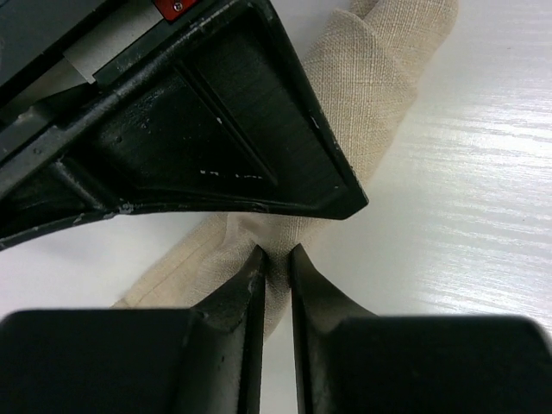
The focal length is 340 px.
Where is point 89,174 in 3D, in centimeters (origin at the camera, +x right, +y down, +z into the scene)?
(-4.8, -0.9, 8.5)

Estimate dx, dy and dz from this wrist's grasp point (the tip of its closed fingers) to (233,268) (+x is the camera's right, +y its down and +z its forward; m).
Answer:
(-0.022, 0.011, 0.018)

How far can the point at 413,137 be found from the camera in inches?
5.84

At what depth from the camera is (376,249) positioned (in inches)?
6.17

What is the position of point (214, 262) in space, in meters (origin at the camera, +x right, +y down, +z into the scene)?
(-0.035, 0.029, 0.179)

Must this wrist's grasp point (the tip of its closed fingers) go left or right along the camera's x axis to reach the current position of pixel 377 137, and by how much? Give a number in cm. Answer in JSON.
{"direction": "right", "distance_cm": 3.9}

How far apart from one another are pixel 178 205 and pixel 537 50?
0.147 m

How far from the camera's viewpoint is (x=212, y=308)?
3.19 inches

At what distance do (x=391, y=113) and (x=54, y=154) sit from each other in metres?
0.107

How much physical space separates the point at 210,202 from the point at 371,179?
83 mm

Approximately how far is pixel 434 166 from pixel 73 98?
134mm

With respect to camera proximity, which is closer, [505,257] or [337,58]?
[337,58]

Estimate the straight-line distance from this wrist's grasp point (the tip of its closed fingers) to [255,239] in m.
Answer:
0.011

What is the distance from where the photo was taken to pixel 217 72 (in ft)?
0.281

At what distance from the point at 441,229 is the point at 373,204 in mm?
31

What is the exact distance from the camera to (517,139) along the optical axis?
135 millimetres

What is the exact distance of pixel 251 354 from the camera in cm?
7.7

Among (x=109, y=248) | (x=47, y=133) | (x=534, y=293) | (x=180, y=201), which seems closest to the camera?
(x=47, y=133)

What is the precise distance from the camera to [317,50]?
12.0cm

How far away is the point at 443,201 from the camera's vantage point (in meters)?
0.146

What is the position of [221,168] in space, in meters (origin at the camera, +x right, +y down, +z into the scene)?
(-0.017, -0.012, 0.099)

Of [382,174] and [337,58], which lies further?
[382,174]

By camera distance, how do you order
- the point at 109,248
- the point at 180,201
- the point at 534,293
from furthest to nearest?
the point at 109,248
the point at 534,293
the point at 180,201

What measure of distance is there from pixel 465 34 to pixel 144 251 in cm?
19.7

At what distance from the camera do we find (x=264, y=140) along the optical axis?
98 mm

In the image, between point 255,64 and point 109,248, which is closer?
point 255,64

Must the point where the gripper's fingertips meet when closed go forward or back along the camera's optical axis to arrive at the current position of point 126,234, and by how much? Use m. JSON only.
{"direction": "forward", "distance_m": 0.057}
